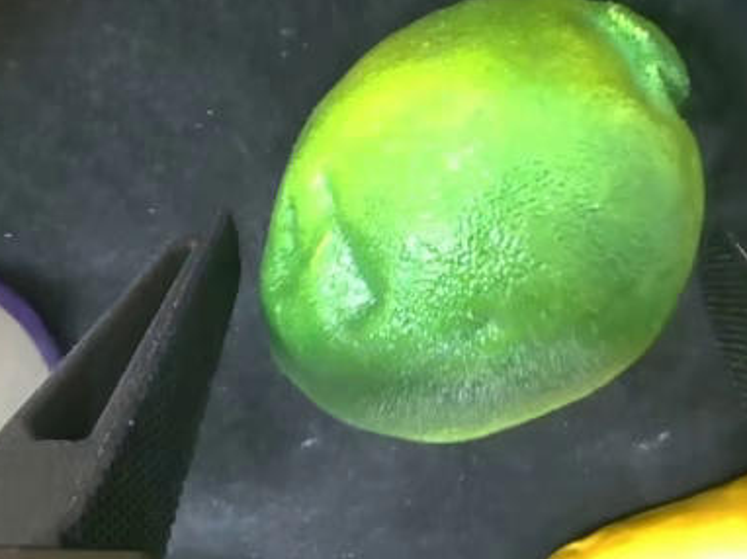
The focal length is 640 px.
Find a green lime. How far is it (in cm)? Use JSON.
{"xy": [483, 212], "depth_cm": 7.6}
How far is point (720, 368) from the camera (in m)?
0.151
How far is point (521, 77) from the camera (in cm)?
7.6
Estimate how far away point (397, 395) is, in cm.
9.1
